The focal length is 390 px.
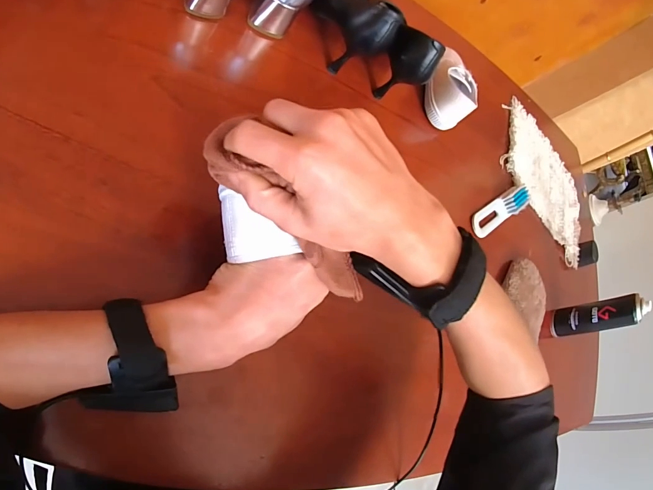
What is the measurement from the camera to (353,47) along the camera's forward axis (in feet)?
1.23

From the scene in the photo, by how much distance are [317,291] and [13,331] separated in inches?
7.63

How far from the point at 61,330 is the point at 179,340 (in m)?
0.07

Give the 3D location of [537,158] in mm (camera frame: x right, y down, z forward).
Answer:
(432, -162, 681)

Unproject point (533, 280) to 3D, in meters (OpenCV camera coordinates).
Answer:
(0.321, 0.060, 0.532)

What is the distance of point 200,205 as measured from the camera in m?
0.31

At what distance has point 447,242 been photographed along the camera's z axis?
0.21 meters

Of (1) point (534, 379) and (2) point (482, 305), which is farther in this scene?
(1) point (534, 379)

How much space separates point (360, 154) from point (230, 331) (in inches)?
4.98

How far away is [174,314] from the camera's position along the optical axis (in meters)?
0.21

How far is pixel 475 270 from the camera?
21.7 centimetres

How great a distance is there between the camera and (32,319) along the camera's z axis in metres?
0.17

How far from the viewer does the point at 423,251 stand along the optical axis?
0.21m

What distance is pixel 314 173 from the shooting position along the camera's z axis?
0.18 metres

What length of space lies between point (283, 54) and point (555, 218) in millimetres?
605

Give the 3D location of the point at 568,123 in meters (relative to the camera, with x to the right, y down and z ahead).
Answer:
(1.085, -0.492, 1.389)

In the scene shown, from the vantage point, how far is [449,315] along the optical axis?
21.5 cm

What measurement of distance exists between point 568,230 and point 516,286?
32.0 cm

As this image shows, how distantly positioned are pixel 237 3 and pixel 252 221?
306 mm
